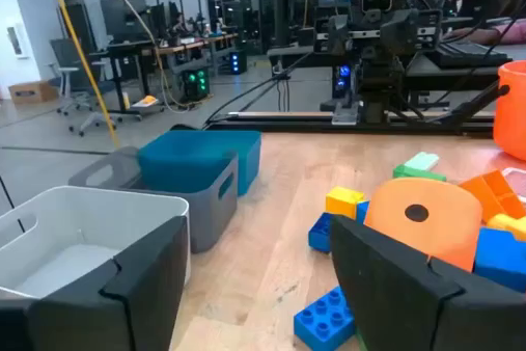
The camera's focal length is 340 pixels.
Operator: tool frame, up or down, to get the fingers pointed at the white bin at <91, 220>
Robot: down
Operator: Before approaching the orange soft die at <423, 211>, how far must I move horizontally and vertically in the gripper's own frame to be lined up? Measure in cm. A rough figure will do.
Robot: 15 to the right and 7 down
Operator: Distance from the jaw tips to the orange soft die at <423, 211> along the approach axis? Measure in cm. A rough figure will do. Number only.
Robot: 14
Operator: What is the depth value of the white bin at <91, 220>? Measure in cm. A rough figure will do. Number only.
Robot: 41
